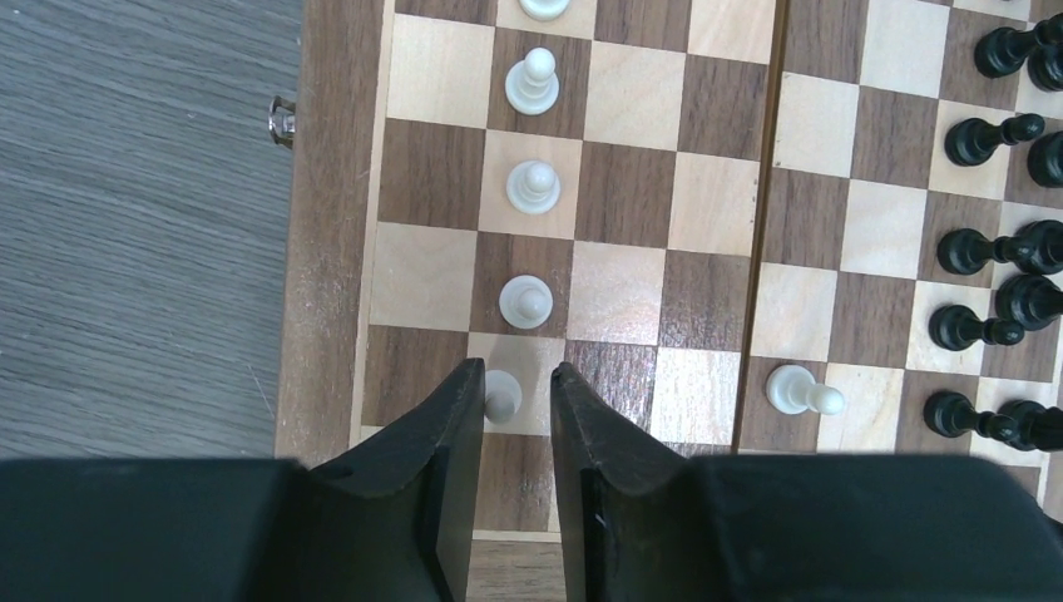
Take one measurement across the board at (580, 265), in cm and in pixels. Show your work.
Real size ≈ 12.1 cm
Endpoints: (364, 248), (749, 279)
Size in pixels = √((749 - 364)² + (279 - 248)²) = 386 px
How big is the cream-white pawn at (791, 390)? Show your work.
Real size ≈ 2.0 cm
Endpoints: (766, 390), (835, 390)
Size in pixels = 835 - 766 = 69 px
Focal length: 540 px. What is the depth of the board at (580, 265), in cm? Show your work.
Distance from the camera = focal length · real size / size in pixels = 540 · 12.1 / 386 = 16.9 cm
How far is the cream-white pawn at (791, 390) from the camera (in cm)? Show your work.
Distance from the camera = focal length · real size / size in pixels = 540 · 2.0 / 69 = 15.7 cm
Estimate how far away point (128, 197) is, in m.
0.175
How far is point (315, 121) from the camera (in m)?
0.157
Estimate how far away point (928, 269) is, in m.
0.183
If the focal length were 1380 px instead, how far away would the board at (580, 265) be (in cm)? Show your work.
Distance from the camera = focal length · real size / size in pixels = 1380 · 12.1 / 386 = 43.3 cm
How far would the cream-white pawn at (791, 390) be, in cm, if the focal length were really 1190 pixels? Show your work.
Distance from the camera = focal length · real size / size in pixels = 1190 · 2.0 / 69 = 34.5 cm
